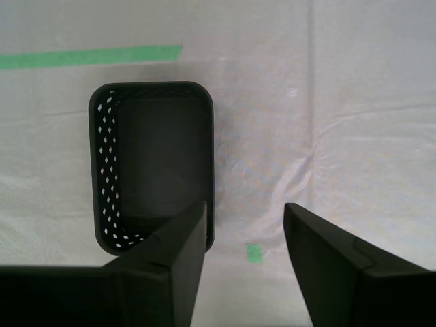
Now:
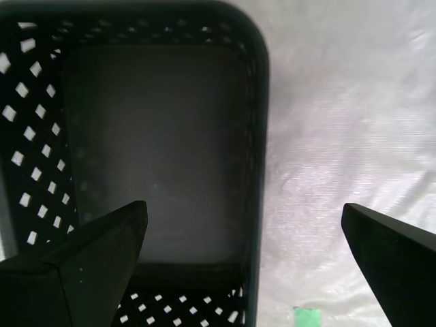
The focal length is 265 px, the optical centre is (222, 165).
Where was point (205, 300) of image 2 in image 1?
hidden
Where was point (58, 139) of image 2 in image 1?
[114, 145]
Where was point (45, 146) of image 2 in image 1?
[110, 147]
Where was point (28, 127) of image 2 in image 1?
[105, 137]
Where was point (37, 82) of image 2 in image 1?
[109, 116]
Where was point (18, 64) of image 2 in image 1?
[104, 108]
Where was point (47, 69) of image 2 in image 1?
[113, 110]
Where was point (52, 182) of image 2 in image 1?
[111, 166]
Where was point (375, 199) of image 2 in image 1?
[283, 174]
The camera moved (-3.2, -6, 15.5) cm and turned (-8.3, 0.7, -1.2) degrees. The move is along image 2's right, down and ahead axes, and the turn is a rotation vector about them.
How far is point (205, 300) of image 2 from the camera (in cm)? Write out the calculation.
Same point in image 1: hidden, so can't triangulate
Depth ~ 19.7 cm
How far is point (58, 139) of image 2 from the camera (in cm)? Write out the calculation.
Same point in image 1: (114, 145)
Lens distortion: small
With the camera's turn undone = (114, 145) rotated by (8.3, -0.7, 1.2) degrees = (109, 103)
Disparity in x = 109 - 58 = 51 px
Pixels from centre = 109 - 222 = -113 px
Depth = (focal length * move right - pixels from centre * move ahead) / disparity = (265 * (-3.2) - (-113) * 15.5) / 51 = (-848 - (-1751.5)) / 51 = 903.5 / 51 = 17.7 cm
